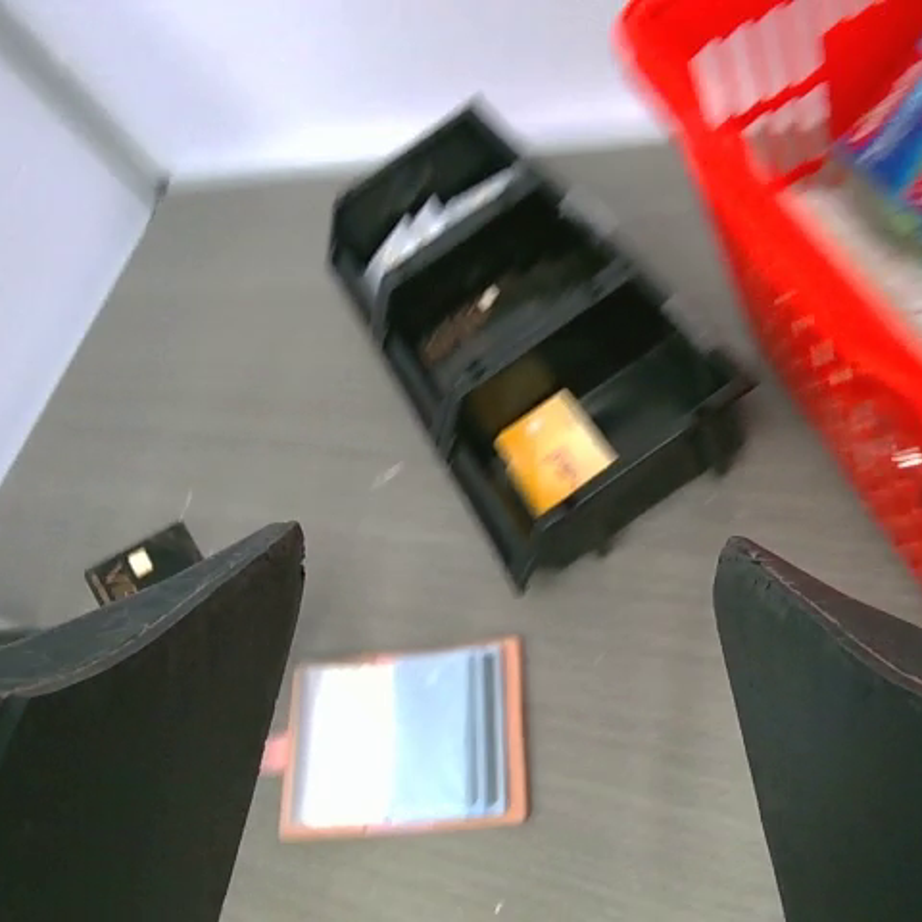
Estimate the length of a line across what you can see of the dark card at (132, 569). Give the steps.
Actual size ≈ 8.7 cm
Edge pixels: (93, 589), (193, 539)
Size in the image = √((193 - 93)² + (589 - 539)²) = 112 px
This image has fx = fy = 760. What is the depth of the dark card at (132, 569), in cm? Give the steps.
Depth = focal length × actual size / size in the image = 760 × 8.7 / 112 = 59.0 cm
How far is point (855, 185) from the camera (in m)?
0.357
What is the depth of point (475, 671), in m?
0.461
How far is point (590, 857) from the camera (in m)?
0.396
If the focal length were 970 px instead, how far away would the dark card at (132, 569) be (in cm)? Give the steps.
Depth = focal length × actual size / size in the image = 970 × 8.7 / 112 = 75.3 cm
